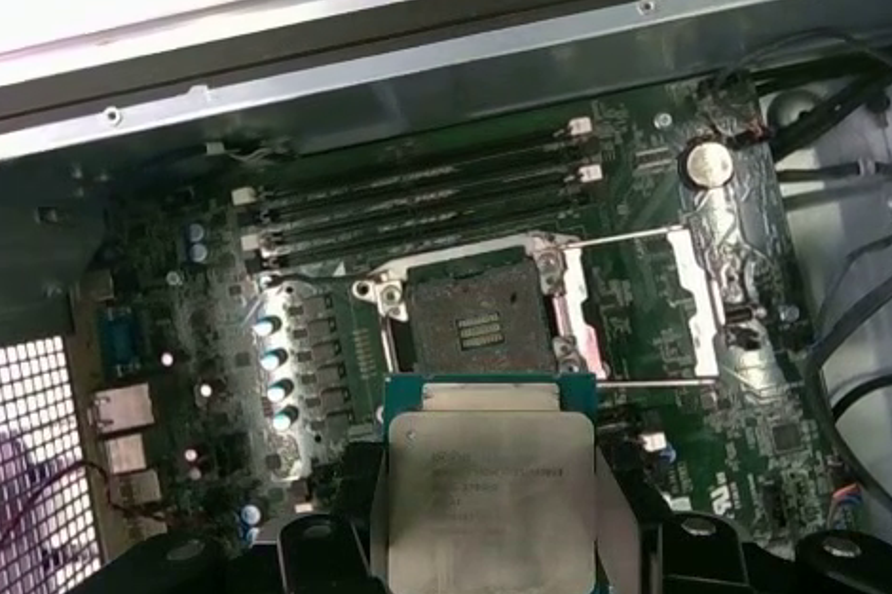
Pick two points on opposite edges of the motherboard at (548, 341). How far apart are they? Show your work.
True span ≈ 29.9 cm
Edge pixels: (101, 400), (803, 308)
Span in the image = √((803 − 101)² + (400 − 308)²) = 708 px
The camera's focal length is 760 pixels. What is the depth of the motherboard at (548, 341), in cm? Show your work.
Depth = focal length × true span / span in the image = 760 × 29.9 / 708 = 32.1 cm
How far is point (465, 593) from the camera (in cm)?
15.4
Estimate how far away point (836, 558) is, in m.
0.102
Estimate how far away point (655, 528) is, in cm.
11.5
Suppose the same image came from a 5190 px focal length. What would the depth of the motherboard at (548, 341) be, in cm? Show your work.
Depth = focal length × true span / span in the image = 5190 × 29.9 / 708 = 219.2 cm
